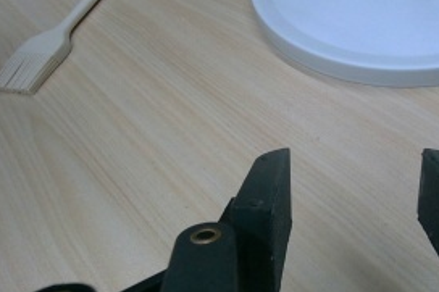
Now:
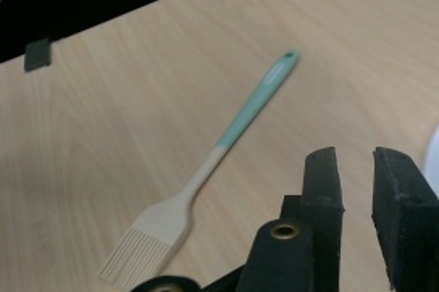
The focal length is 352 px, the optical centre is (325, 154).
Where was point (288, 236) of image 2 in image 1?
on the gripper
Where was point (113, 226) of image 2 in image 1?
[3, 60]
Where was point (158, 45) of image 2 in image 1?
out of view
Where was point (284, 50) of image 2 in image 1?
out of view
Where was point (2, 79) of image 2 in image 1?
out of view
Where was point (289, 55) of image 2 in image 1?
out of view
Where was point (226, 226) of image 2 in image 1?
[101, 42]
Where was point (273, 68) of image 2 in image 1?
out of view
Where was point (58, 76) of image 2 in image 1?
out of view
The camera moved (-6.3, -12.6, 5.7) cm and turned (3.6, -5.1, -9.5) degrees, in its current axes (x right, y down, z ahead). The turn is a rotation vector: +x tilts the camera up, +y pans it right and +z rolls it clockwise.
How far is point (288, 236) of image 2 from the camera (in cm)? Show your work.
In image 1: it moves with the camera, so can't triangulate
Depth by eye: about 7.0 cm
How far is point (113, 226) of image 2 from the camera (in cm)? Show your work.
In image 1: (3, 60)
Lens distortion: small
Corrected for the turn = (3, 60) rotated by (-3.6, 5.1, 9.5) degrees = (77, 44)
Shift in y = 44 - 226 = -182 px
Pixels from centre = 44 - 154 = -110 px
Depth = (focal length * move down - pixels from centre * move ahead) / shift = (352 * (-12.6) - (-110) * 5.7) / (-182) = (-4435.2 - (-627)) / (-182) = -3808.2 / (-182) = 20.9 cm
